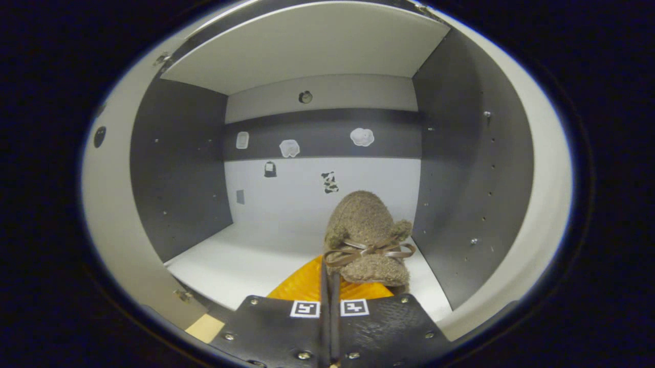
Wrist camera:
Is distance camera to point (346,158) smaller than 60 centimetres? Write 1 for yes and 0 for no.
1
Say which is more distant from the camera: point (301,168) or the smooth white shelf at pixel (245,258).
Point (301,168).
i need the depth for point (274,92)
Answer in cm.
31.4 centimetres.
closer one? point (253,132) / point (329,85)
Point (329,85).
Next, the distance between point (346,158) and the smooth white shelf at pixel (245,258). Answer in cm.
30.7 centimetres.
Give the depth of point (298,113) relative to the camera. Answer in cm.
31.8 centimetres.
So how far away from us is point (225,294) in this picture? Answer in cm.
16.3 centimetres.
